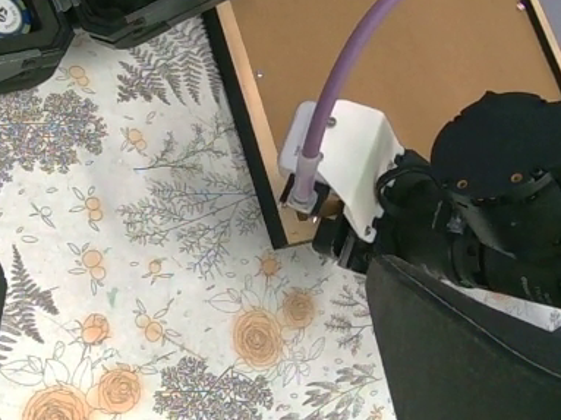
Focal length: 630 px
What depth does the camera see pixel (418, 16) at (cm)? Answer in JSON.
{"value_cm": 62.8}
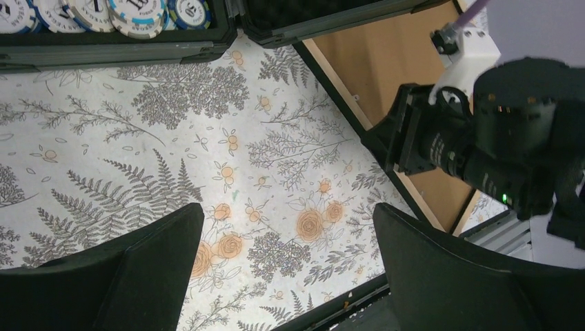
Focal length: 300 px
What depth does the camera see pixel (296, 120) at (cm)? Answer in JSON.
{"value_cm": 37.2}
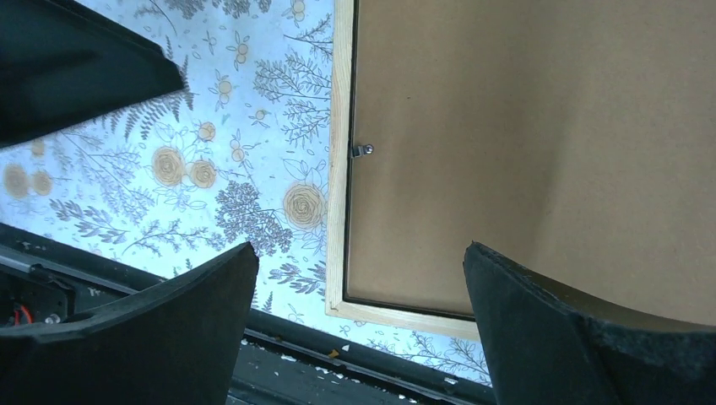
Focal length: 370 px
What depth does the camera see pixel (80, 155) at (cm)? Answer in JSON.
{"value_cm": 38.0}
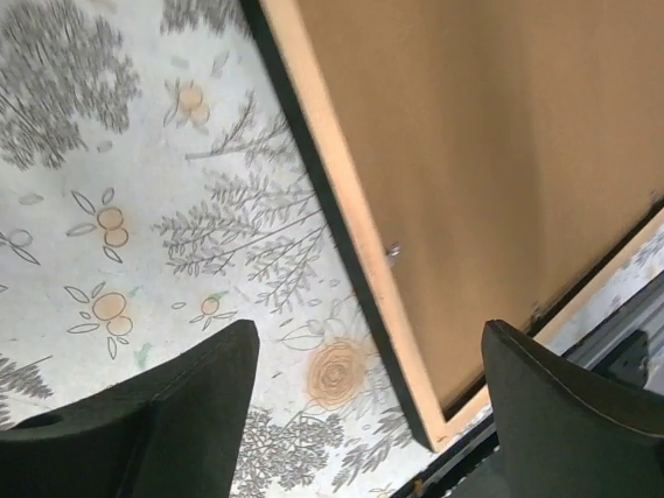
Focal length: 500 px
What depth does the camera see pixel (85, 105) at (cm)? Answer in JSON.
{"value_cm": 20.2}
